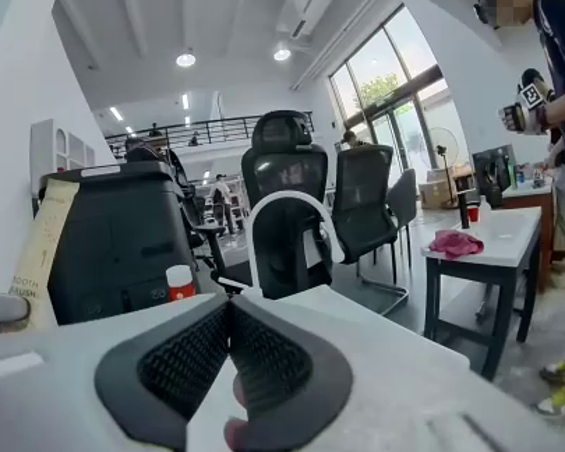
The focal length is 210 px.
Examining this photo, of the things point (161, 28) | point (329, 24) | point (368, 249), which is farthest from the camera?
point (329, 24)

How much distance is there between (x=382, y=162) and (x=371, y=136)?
15.279 feet

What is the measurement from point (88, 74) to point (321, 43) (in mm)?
6284

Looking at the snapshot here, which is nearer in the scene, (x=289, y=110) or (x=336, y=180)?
(x=289, y=110)

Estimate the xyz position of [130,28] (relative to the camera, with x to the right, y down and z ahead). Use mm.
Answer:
(-3267, -4490, 2692)

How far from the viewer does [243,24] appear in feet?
11.739

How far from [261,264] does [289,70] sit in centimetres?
678.0

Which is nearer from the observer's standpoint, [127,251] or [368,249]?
[127,251]

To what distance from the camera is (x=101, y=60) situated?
3014 mm

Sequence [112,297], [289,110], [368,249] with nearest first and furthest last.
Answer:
[112,297]
[289,110]
[368,249]

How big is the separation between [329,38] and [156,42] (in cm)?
436.1

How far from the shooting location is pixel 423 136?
155.52 inches

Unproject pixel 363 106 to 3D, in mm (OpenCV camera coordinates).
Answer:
(2226, -2992, 4948)

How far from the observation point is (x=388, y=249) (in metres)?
2.268

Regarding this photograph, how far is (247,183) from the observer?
0.734m

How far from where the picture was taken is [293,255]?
89.9 centimetres

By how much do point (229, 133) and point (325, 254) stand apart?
540.8cm

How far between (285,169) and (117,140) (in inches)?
238.52

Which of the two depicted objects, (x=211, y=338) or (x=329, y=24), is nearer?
(x=211, y=338)

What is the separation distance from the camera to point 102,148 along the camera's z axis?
2.288m

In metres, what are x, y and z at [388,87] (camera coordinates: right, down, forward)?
(2.586, -3.036, 4.130)

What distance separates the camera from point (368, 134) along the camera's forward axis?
510.4cm

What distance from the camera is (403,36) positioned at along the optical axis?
3.211 meters
